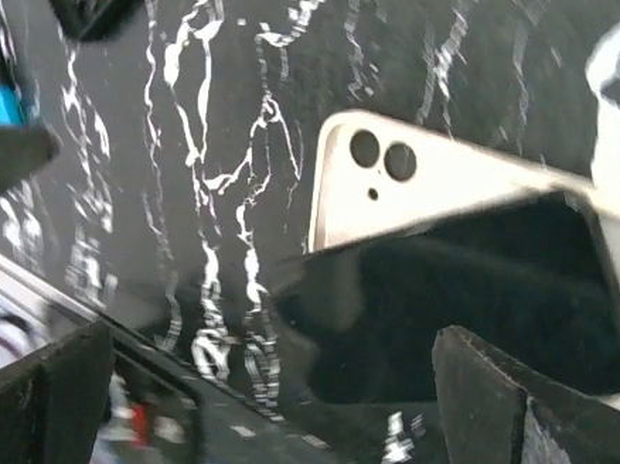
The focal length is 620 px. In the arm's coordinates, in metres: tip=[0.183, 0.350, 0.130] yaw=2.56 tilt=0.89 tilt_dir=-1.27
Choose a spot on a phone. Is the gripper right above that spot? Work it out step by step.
Phone: pixel (498, 270)
Going straight down, the gripper lands at: (460, 249)
Offset right in the picture ≈ 0.014 m
Offset up in the picture ≈ -0.004 m
Picture right, in the arm's axes = (cos(yaw), sin(yaw)) = (cos(2.56), sin(2.56)) = (-0.836, 0.549)
Picture up, in the arm's axes = (-sin(yaw), cos(yaw)) = (-0.549, -0.836)
Move = offset right × picture right + offset up × picture up = 0.014 × (-0.836, 0.549) + (-0.004) × (-0.549, -0.836) = (-0.010, 0.011) m
New position = tip + move = (0.183, 0.350) + (-0.010, 0.011) = (0.173, 0.361) m
Distance to move = √((-0.010)² + 0.011²) = 0.015 m
Lined up (within 0.02 m)? 0.015 < 0.02, so yes
